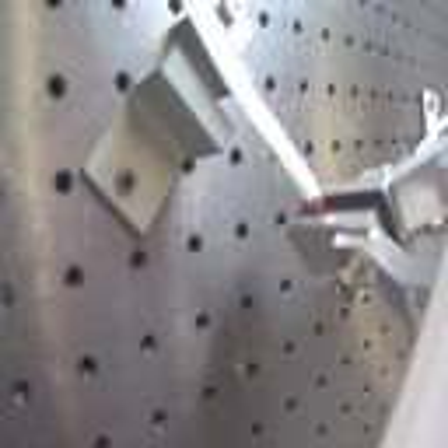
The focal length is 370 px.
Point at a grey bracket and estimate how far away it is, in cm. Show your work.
Location: (173, 117)
Edge pixels: (127, 102), (206, 155)
Size in pixels = √((206 − 127)² + (155 − 102)²) = 95 px
Actual size ≈ 3.2 cm
Distance = focal length × actual size / size in pixels = 370 × 3.2 / 95 = 12.5 cm
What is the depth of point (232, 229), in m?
0.156
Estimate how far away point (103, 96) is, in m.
0.120
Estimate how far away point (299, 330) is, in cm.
18.4
